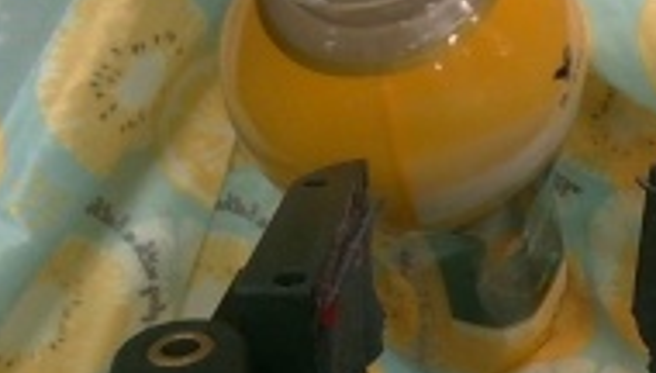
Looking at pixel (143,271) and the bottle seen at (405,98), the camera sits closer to the bottle seen at (405,98).
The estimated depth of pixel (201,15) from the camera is 20 centimetres.
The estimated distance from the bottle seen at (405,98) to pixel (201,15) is 11 centimetres.
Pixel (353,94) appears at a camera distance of 11 centimetres.
